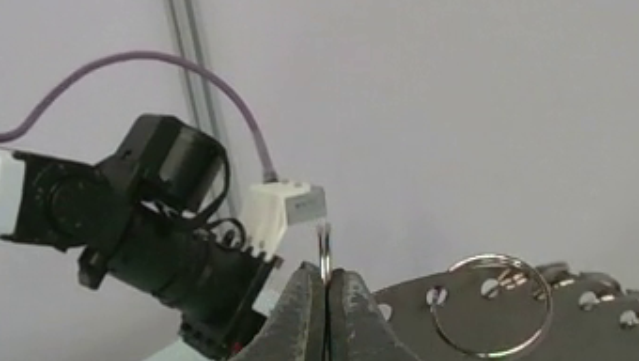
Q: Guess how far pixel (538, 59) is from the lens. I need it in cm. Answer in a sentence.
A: Along the camera's viewing axis, pixel (538, 59) is 71.7 centimeters out.
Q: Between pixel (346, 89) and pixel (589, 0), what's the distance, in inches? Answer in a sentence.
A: A string stretched from pixel (346, 89) to pixel (589, 0) would measure 11.5 inches.
